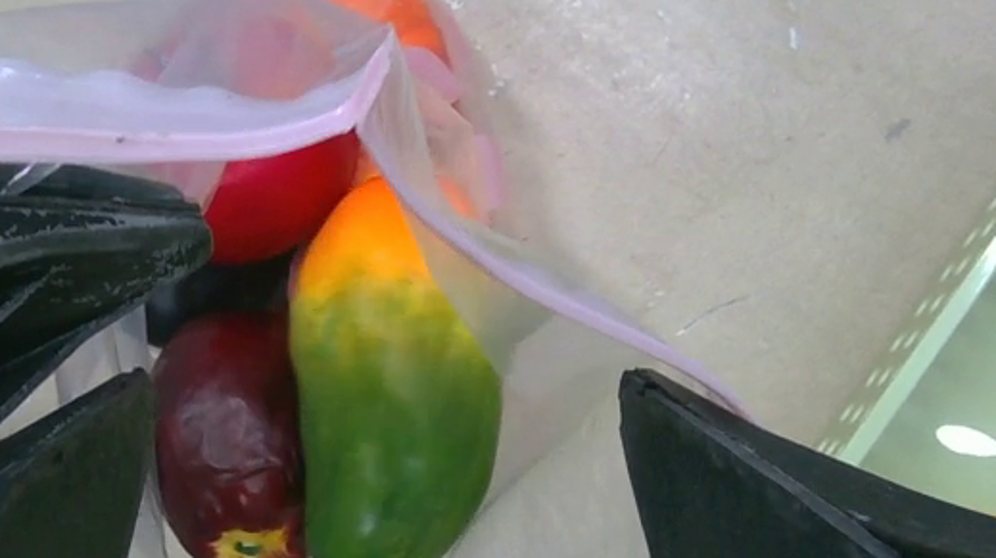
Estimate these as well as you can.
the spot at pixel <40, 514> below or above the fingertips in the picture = below
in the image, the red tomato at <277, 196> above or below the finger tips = above
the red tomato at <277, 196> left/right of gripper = left
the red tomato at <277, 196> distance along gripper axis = 9.9 cm
